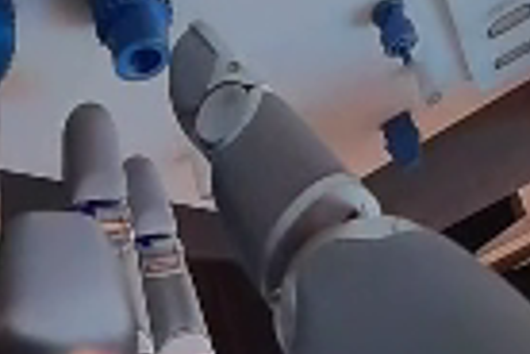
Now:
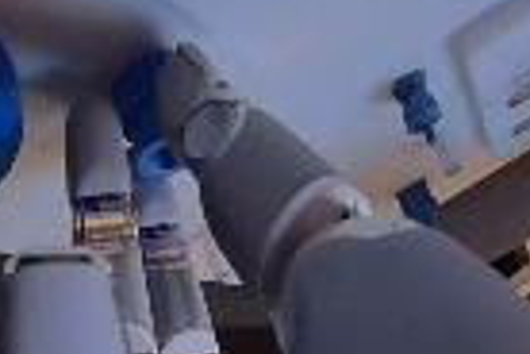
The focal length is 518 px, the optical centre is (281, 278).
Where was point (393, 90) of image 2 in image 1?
[371, 13]
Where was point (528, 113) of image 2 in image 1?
[508, 46]
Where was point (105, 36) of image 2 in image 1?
out of view
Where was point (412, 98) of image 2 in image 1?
[390, 21]
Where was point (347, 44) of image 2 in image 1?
out of view
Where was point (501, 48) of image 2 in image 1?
out of view
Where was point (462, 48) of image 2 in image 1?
out of view
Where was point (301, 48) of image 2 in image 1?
out of view
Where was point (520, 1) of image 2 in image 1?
out of view
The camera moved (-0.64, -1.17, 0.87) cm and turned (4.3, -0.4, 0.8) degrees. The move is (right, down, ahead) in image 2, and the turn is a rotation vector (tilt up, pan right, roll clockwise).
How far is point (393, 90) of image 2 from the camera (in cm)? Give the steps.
Same point in image 1: (371, 13)
Lens distortion: too large to triangulate
Estimated depth ≈ 17.9 cm
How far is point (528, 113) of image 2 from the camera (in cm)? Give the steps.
Same point in image 1: (508, 46)
Lens distortion: too large to triangulate
Estimated depth ≈ 22.7 cm
